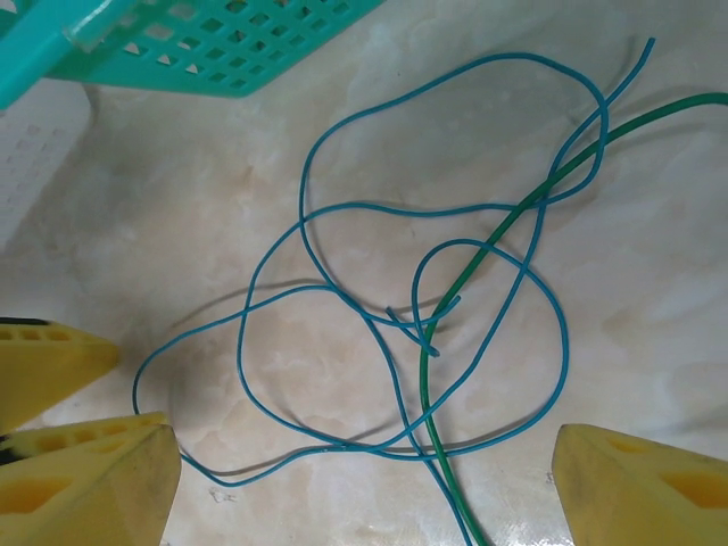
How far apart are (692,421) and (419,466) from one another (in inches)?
3.65

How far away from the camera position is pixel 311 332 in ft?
0.639

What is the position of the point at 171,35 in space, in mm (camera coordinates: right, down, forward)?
(-60, -75, 138)

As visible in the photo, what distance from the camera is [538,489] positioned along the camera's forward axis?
15.5 centimetres

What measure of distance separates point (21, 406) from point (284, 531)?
14.1cm

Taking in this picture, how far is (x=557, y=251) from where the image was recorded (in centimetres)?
15.4

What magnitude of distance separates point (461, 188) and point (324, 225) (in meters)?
0.060

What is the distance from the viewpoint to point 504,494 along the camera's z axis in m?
0.159

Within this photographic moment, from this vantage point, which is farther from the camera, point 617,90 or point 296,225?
point 296,225

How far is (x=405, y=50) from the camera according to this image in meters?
0.178

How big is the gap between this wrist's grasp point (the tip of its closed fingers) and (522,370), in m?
0.085

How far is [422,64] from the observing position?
6.90 inches

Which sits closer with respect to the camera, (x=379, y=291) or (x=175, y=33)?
(x=175, y=33)

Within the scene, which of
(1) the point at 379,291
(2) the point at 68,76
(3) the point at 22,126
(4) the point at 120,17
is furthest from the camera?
(3) the point at 22,126

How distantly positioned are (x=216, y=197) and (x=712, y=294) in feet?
0.663

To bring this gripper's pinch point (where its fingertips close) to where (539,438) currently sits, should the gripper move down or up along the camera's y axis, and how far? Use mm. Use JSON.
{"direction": "down", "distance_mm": 21}

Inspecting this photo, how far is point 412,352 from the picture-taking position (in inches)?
6.89

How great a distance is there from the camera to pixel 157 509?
86 mm

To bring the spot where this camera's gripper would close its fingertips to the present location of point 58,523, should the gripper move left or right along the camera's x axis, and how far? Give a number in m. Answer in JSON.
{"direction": "left", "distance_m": 0.042}

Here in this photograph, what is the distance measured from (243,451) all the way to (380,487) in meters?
0.070

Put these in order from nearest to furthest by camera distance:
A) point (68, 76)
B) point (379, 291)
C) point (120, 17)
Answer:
point (120, 17), point (68, 76), point (379, 291)

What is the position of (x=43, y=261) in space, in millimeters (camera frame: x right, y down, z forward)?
(-202, -11, 278)

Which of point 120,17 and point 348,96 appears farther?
point 348,96

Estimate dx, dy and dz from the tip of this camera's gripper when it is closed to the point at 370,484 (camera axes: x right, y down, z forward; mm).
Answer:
(2, 49, 88)

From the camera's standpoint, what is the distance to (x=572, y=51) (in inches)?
6.00

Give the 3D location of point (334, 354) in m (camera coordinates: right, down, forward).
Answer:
(-0.012, 0.032, 0.190)

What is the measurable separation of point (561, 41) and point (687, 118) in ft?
0.159
